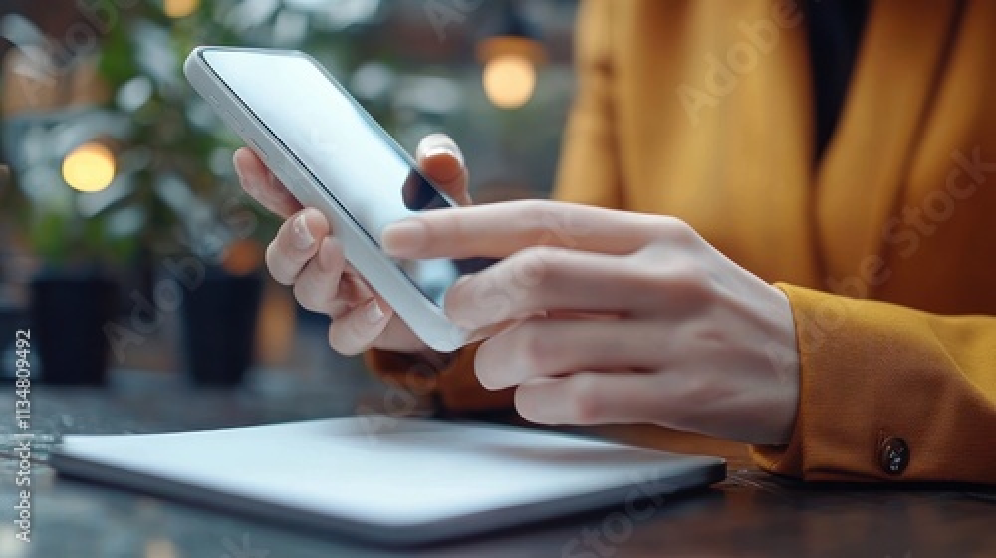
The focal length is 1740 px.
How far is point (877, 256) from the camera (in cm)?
85.5
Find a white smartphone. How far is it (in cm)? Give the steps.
Location: (335, 170)
Endpoints: (220, 46), (467, 341)
Size in pixels = √((467 - 220)² + (341 - 46)²) = 385 px
Physical size ≈ 14.0 cm
Distance = focal length × physical size / size in pixels = 1740 × 14.0 / 385 = 63.3 cm
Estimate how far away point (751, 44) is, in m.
0.912
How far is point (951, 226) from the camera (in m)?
0.854
